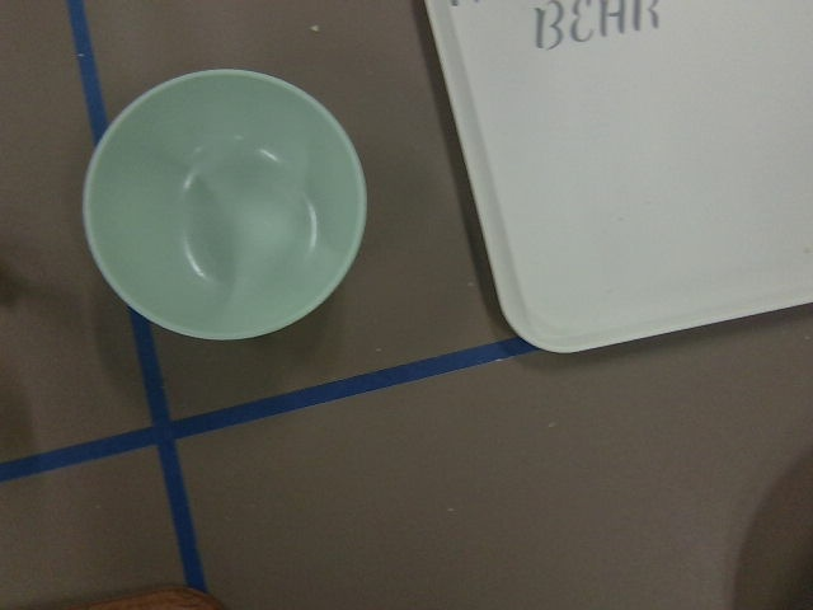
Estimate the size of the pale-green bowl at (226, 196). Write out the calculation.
Actual span ~ 13.4 cm
Edges: (84, 204), (365, 204)
Span in the image = 365 - 84 = 281 px
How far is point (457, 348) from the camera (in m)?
0.333
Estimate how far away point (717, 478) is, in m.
0.326
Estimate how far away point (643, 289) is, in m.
0.336
